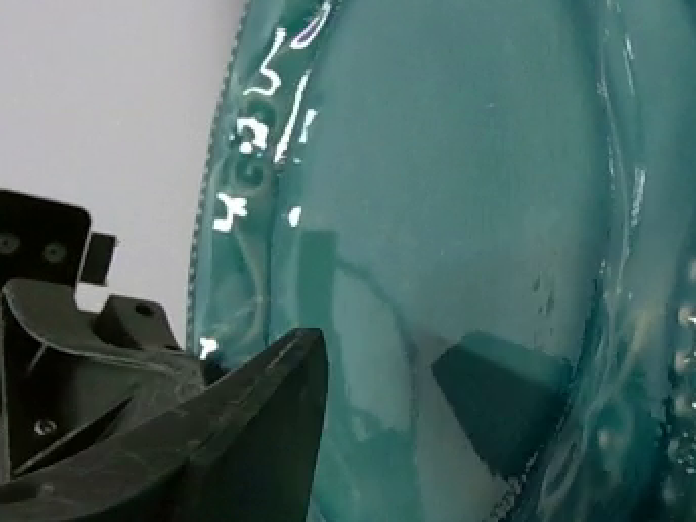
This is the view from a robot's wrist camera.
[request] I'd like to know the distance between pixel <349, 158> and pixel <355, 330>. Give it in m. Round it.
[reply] 0.05 metres.
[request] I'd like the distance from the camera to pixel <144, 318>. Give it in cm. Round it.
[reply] 31 centimetres.
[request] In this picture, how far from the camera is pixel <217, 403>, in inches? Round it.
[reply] 4 inches.
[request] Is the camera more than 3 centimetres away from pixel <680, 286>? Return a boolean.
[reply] True
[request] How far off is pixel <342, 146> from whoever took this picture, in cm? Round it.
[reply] 21 centimetres.
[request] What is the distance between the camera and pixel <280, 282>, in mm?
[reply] 227 millimetres.
